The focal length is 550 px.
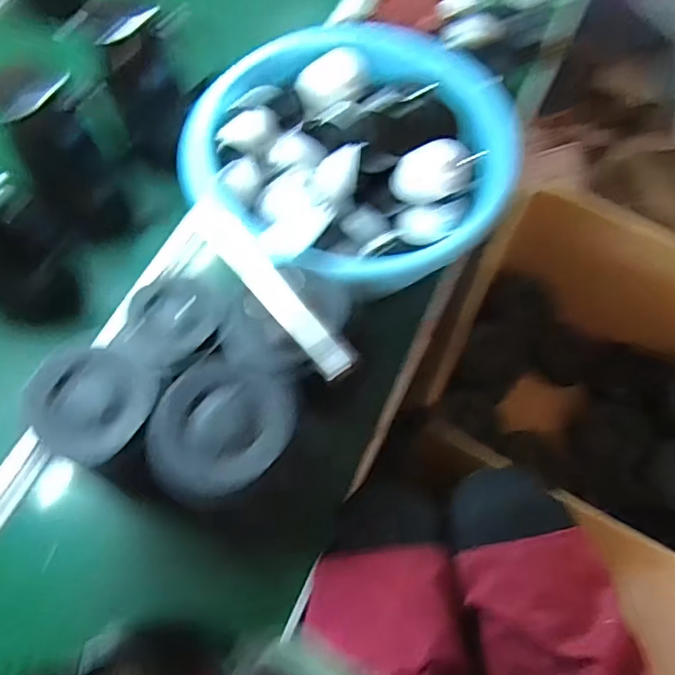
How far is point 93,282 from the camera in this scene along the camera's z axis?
756 mm

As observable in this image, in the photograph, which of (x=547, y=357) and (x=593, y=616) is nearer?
(x=593, y=616)

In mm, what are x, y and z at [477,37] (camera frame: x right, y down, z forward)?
(209, -448, 820)

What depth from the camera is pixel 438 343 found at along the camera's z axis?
2.467 ft

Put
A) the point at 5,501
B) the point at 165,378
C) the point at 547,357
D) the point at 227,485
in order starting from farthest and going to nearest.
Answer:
the point at 547,357, the point at 5,501, the point at 165,378, the point at 227,485

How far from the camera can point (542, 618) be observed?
1.690 feet

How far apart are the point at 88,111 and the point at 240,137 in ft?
0.634

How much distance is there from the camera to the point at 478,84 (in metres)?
0.733

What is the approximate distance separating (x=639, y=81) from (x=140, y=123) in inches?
44.12

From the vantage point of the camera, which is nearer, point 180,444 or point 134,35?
point 180,444

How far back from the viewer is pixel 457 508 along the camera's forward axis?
60.7cm

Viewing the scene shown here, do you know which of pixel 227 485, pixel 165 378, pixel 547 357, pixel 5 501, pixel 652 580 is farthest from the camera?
pixel 547 357

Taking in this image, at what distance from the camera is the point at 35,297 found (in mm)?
690

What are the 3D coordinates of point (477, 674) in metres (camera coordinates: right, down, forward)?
(0.141, 0.339, 0.553)

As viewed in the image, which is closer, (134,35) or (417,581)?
(417,581)

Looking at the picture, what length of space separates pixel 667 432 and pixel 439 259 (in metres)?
0.723

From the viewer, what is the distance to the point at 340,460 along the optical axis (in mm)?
672

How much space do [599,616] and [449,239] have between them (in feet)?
1.376

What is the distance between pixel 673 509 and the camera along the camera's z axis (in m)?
1.018

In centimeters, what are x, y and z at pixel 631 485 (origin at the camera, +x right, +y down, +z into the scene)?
(56.3, 28.3, 105.2)

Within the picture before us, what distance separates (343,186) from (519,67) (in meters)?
0.481

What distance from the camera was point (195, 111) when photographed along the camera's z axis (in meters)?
0.671

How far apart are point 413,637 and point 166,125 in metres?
0.678
